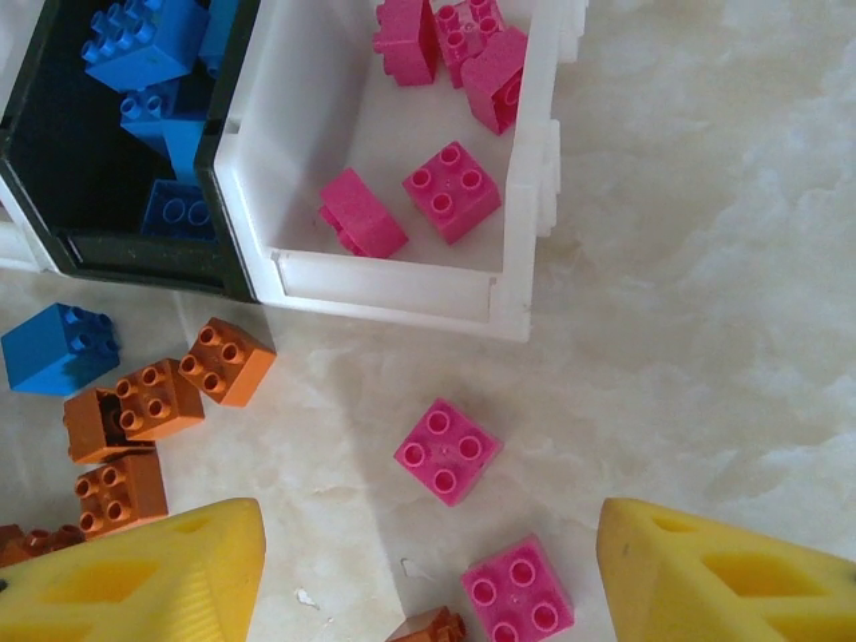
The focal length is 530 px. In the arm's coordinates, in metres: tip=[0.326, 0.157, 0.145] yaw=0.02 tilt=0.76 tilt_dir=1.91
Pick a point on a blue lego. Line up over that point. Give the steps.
Blue lego: at (63, 348)
Spot straight below the gripper: (521, 491)
Offset right in the picture ≈ -0.217 m
Offset up in the picture ≈ 0.068 m
Picture right, in the arm's axes = (cos(yaw), sin(yaw)) = (cos(0.02), sin(0.02)) = (1.000, 0.020)
Picture up, in the arm's axes = (-sin(yaw), cos(yaw)) = (-0.020, 1.000)
Move = offset right × picture right + offset up × picture up = -0.217 × (1.000, 0.020) + 0.068 × (-0.020, 1.000) = (-0.218, 0.064) m
New position = tip + move = (0.326, 0.157) + (-0.218, 0.064) = (0.108, 0.221) m
Length of the move = √((-0.218)² + 0.064²) = 0.227 m
Lined up already (within 0.02 m)? 0.227 ≥ 0.02, so no
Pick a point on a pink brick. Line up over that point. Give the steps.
Pink brick: at (450, 187)
Spot straight below the gripper: (521, 491)
Offset right in the picture ≈ -0.020 m
Offset up in the picture ≈ 0.129 m
Picture right, in the arm's axes = (cos(yaw), sin(yaw)) = (cos(0.02), sin(0.02)) = (1.000, 0.020)
Picture up, in the arm's axes = (-sin(yaw), cos(yaw)) = (-0.020, 1.000)
Move = offset right × picture right + offset up × picture up = -0.020 × (1.000, 0.020) + 0.129 × (-0.020, 1.000) = (-0.023, 0.129) m
New position = tip + move = (0.326, 0.157) + (-0.023, 0.129) = (0.303, 0.286) m
Length of the move = √((-0.023)² + 0.129²) = 0.131 m
Lined up already (within 0.02 m)? 0.131 ≥ 0.02, so no
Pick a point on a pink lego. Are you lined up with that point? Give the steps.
Pink lego: at (447, 451)
Spot straight below the gripper: (521, 491)
Offset right in the picture ≈ -0.026 m
Offset up in the picture ≈ 0.017 m
Picture right, in the arm's axes = (cos(yaw), sin(yaw)) = (cos(0.02), sin(0.02)) = (1.000, 0.020)
Picture up, in the arm's axes = (-sin(yaw), cos(yaw)) = (-0.020, 1.000)
Move = offset right × picture right + offset up × picture up = -0.026 × (1.000, 0.020) + 0.017 × (-0.020, 1.000) = (-0.026, 0.016) m
New position = tip + move = (0.326, 0.157) + (-0.026, 0.016) = (0.300, 0.173) m
Length of the move = √((-0.026)² + 0.016²) = 0.031 m
Lined up (within 0.02 m)? 0.031 ≥ 0.02, so no
